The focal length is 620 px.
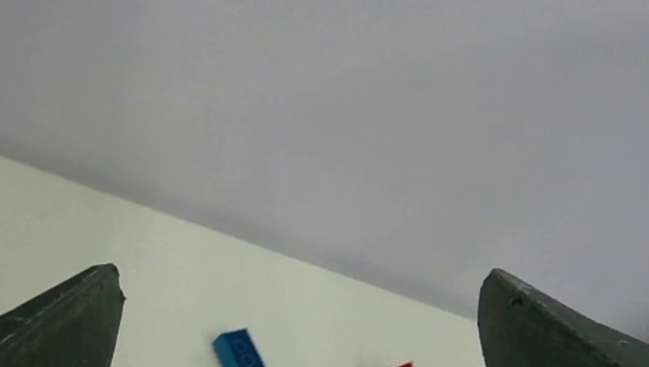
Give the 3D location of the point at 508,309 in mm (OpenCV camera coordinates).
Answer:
(38, 26, 129)

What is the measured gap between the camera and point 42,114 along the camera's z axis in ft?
1.904

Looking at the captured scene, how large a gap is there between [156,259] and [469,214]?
0.375 meters

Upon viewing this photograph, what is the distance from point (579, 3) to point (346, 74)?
223mm

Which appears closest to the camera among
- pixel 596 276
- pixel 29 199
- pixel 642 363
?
pixel 642 363

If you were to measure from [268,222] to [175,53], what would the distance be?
239 mm

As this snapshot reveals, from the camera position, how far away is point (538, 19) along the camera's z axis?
589mm

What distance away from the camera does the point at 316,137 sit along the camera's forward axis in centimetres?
64.8

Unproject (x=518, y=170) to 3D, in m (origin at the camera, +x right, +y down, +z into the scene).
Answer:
(0.220, -0.014, 0.718)

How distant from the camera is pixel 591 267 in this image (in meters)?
0.861

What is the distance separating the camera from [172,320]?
1.881 ft

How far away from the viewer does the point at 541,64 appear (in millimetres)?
625

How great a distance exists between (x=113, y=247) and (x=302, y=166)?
0.214m

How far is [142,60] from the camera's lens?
1.836 ft

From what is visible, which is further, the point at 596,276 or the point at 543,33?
the point at 596,276

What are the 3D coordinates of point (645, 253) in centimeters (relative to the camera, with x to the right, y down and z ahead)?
(43.6, 9.6, 85.7)

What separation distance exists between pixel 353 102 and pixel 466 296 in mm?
381

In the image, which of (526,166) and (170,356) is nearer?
(170,356)

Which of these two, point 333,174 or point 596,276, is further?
point 596,276

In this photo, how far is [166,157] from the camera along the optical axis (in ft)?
2.090

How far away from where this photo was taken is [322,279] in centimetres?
74.8

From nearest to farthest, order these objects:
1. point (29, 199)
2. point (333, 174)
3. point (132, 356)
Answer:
point (132, 356) → point (29, 199) → point (333, 174)

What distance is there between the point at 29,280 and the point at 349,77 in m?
0.345
